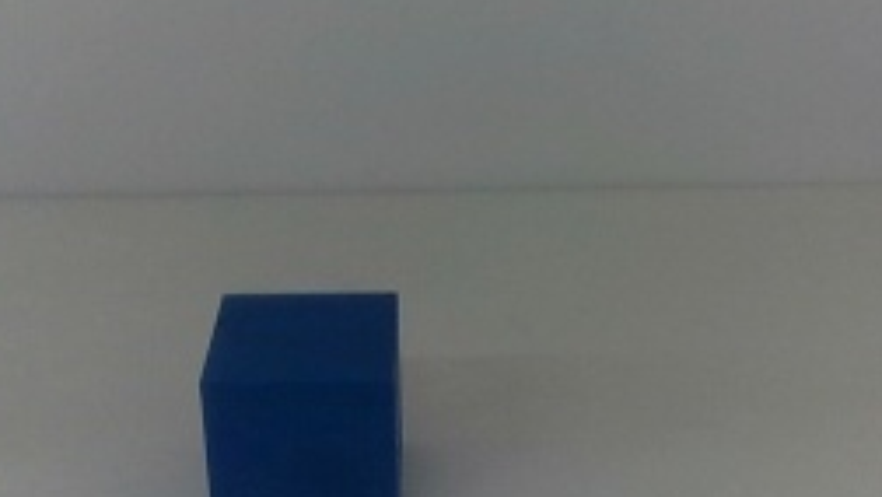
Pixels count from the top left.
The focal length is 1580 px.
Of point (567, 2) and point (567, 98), point (567, 2) is higher.
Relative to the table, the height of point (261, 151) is two centimetres.
